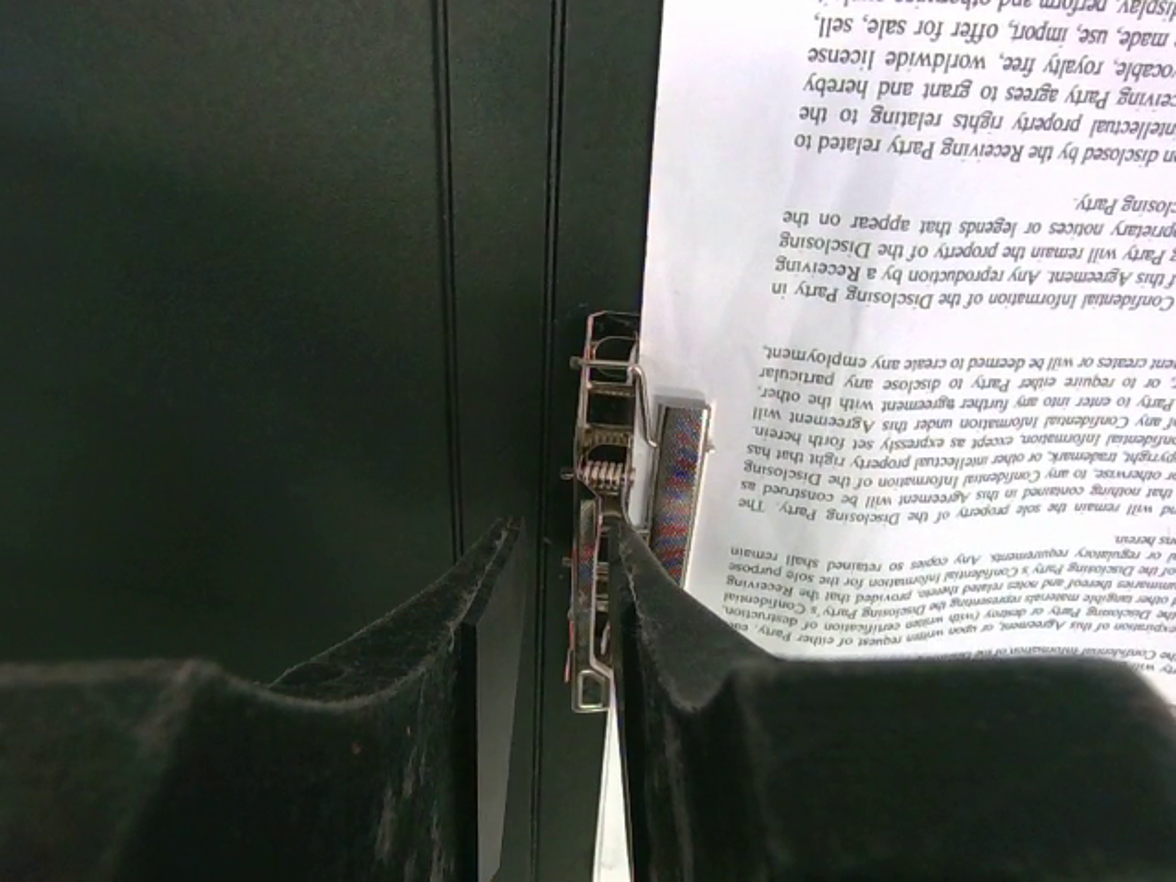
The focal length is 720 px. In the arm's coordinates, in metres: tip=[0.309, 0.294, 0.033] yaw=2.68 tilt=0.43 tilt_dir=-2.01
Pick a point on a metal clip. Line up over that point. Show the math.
Metal clip: pixel (605, 432)
Spot straight below the gripper: (567, 523)
Error right in the image ≈ 0.009 m
Error up in the image ≈ 0.021 m
Image right, in the arm's axes = (cos(yaw), sin(yaw)) = (cos(2.68), sin(2.68)) = (-0.895, 0.445)
Image up, in the arm's axes = (-sin(yaw), cos(yaw)) = (-0.445, -0.895)
Move = error right × image right + error up × image up = 0.009 × (-0.895, 0.445) + 0.021 × (-0.445, -0.895) = (-0.017, -0.015) m
Goal = tip + move = (0.309, 0.294) + (-0.017, -0.015) = (0.292, 0.279) m
Length of the move = √((-0.017)² + (-0.015)²) = 0.023 m
Lined up before moving (within 0.02 m)? 0.023 ≥ 0.02, so no
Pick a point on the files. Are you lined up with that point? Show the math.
Files: pixel (919, 276)
Spot straight below the gripper: (567, 523)
Error right in the image ≈ 0.066 m
Error up in the image ≈ 0.052 m
Image right, in the arm's axes = (cos(yaw), sin(yaw)) = (cos(2.68), sin(2.68)) = (-0.895, 0.445)
Image up, in the arm's axes = (-sin(yaw), cos(yaw)) = (-0.445, -0.895)
Move = error right × image right + error up × image up = 0.066 × (-0.895, 0.445) + 0.052 × (-0.445, -0.895) = (-0.082, -0.017) m
Goal = tip + move = (0.309, 0.294) + (-0.082, -0.017) = (0.227, 0.277) m
Length of the move = √((-0.082)² + (-0.017)²) = 0.084 m
Lined up (within 0.02 m)? 0.084 ≥ 0.02, so no
